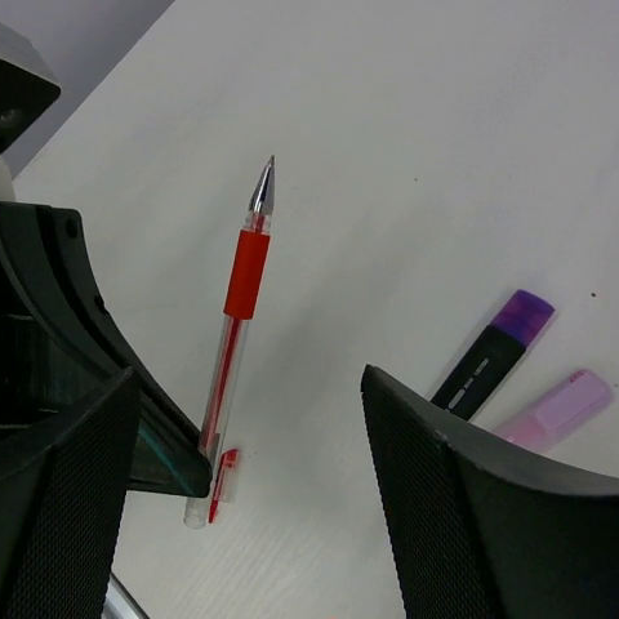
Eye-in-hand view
If the pale pink marker near <582, 396> were nudged slightly to the left from the camera's view, would the pale pink marker near <582, 396> and the thin red pen near <254, 235> end up further apart or closer together?
[A] closer together
[B] further apart
[A] closer together
Camera's view: is leftward or rightward the way to push the thin red pen near <254, 235> so it ends up touching the pale pink marker near <582, 396>?
[A] rightward
[B] leftward
[A] rightward
If a pan meant to centre the dark purple cap near <524, 316> went the wrong way, which edge of the view would the dark purple cap near <524, 316> drift toward, left or right?
[A] left
[B] right
[B] right
A gripper starting at the camera moves straight at a fixed speed. Which of the pale pink marker near <582, 396> or the thin red pen near <254, 235> takes more time to reach?
[A] the thin red pen
[B] the pale pink marker
[B] the pale pink marker
Gust hitting the dark purple cap near <524, 316> on its outward-facing side: would it move right or left in the photo?
[A] right
[B] left
[B] left
